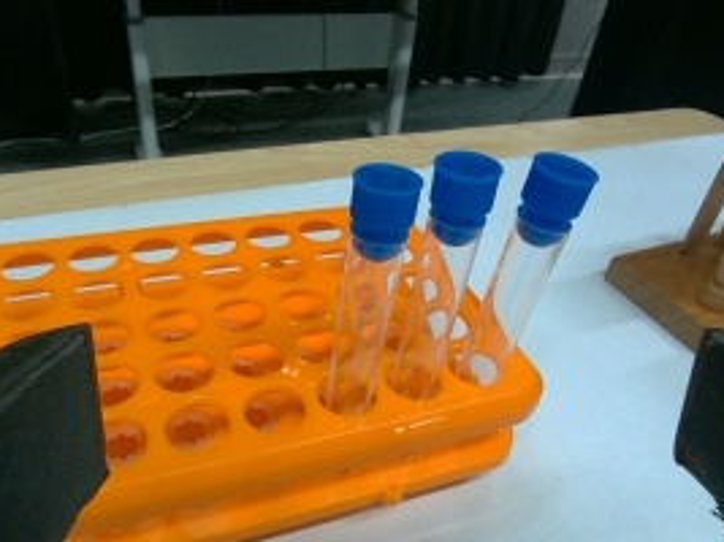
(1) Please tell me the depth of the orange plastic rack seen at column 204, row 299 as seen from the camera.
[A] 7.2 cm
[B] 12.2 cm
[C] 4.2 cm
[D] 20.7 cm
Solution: [D]
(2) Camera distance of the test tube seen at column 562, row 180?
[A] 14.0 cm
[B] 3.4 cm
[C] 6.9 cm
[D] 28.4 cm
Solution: [A]
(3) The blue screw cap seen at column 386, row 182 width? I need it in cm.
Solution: 1.5 cm.
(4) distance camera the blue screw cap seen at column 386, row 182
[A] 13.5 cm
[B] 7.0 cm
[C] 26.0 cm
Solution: [A]
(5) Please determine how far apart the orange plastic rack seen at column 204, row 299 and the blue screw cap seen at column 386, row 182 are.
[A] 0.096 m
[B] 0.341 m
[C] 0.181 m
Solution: [A]
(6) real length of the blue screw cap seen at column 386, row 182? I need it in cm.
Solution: 2.3 cm.
